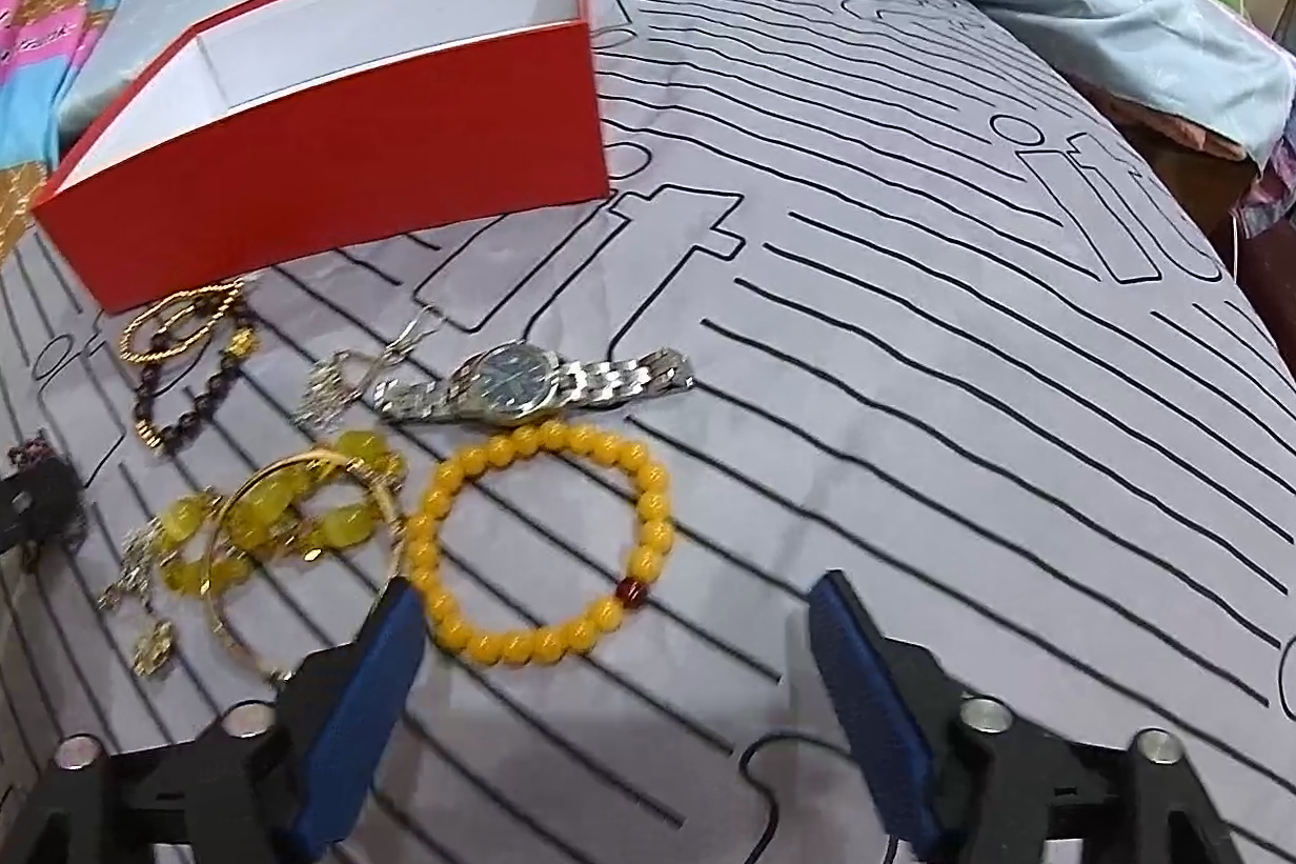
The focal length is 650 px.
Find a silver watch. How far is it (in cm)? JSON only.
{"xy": [519, 382], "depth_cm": 16.8}
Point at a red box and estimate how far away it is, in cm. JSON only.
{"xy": [413, 87], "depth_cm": 17.1}
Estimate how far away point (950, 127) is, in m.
0.227
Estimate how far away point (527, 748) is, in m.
0.127
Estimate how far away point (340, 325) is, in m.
0.198
